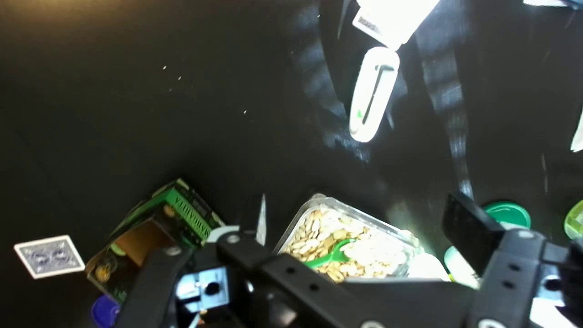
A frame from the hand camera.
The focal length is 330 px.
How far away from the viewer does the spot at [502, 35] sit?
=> Roughly 15.4 in
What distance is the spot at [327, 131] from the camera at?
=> Roughly 17.3 in
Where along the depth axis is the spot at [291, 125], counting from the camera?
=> Roughly 17.2 in
